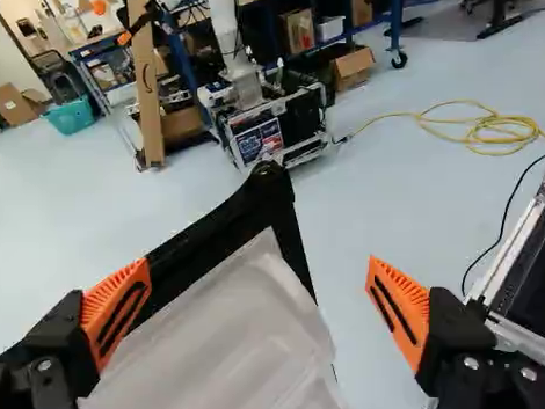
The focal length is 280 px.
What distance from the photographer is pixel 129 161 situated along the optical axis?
2.342 m

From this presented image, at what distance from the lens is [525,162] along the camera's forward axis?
1306 mm

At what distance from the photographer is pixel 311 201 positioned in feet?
4.684

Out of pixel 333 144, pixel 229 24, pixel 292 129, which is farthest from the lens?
pixel 333 144

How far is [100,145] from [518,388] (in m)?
3.436

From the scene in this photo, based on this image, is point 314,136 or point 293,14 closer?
point 314,136

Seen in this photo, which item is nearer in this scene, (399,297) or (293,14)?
(399,297)

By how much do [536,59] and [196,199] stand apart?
258.0cm

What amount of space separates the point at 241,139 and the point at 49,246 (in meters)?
1.383

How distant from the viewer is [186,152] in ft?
7.268

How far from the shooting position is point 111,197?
193.0cm

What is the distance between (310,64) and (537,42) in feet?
5.903

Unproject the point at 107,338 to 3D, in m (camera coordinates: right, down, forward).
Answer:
(-0.079, 0.065, 0.127)

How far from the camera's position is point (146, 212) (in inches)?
66.00

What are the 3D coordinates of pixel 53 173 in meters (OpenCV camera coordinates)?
(-2.157, -0.309, 2.581)

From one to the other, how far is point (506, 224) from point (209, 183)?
1482 millimetres

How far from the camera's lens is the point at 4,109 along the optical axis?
14.303 feet

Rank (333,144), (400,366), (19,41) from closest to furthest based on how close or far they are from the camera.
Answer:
(400,366)
(333,144)
(19,41)

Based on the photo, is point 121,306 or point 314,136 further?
point 314,136

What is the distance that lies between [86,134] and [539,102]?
13.685ft

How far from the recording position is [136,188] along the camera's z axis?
1.956 m

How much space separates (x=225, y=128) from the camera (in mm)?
1361

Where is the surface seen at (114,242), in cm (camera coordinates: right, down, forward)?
(-89.4, 21.7, 150.3)
